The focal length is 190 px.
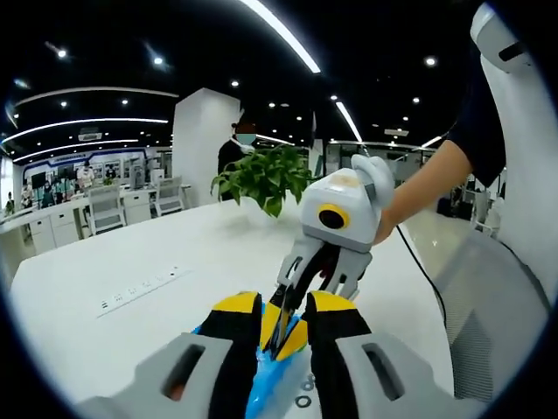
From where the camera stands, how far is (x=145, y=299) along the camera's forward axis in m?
0.272

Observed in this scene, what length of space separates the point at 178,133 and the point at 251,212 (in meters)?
3.239

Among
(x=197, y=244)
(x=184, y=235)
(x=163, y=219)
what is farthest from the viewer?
(x=163, y=219)

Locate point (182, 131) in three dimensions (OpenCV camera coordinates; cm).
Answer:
(-191.2, -153.1, 305.2)

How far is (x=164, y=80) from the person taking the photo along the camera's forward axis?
2.357m

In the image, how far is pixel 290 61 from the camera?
94.66 inches

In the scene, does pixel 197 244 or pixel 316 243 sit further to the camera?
pixel 197 244

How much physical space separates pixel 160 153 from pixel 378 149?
280.48 inches

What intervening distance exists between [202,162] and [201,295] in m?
3.035

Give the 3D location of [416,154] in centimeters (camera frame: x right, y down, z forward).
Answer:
(444.0, -178.9, 455.1)

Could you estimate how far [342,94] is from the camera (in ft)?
11.192

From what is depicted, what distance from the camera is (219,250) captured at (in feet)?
1.749

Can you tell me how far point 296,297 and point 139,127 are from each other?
6113 millimetres

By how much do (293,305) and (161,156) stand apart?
6.488 metres

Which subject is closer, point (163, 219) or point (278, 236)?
point (278, 236)

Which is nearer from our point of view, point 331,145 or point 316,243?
point 316,243

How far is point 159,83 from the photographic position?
7.889 ft

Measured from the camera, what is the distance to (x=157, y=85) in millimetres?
2435

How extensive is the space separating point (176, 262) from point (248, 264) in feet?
0.677

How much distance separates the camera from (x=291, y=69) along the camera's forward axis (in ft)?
8.681

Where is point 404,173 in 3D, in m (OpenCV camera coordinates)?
(4.022, -1.157, 4.860)

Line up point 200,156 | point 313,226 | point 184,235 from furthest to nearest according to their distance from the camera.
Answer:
point 200,156 > point 184,235 > point 313,226

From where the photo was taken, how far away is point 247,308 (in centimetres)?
8.2
